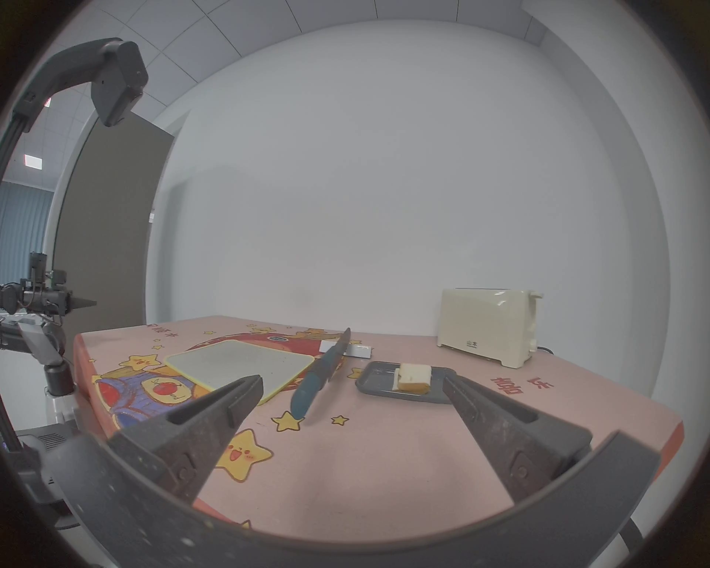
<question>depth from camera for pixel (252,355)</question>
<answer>33.3 cm</answer>
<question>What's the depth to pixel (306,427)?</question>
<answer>17.1 cm</answer>
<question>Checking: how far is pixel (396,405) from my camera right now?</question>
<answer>21.4 cm</answer>
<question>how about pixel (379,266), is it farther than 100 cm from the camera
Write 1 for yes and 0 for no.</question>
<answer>0</answer>
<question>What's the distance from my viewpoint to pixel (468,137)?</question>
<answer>59.8 cm</answer>
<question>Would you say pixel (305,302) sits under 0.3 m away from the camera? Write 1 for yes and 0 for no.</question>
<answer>0</answer>
